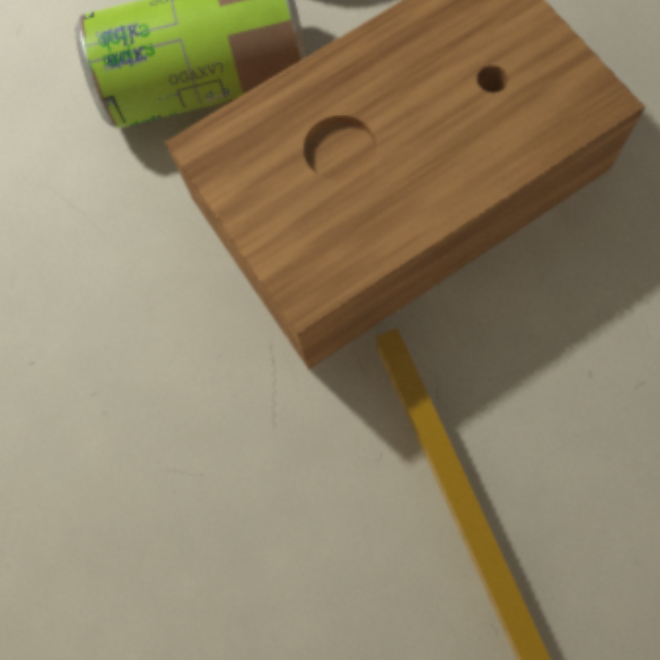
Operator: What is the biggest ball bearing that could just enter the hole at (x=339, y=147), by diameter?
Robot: 1.5 inches
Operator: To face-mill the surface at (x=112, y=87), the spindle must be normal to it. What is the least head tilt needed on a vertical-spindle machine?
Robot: 53 degrees
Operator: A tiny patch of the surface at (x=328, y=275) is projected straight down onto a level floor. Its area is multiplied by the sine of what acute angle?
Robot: 90 degrees
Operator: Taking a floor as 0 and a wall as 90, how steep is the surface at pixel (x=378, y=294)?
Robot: 90 degrees
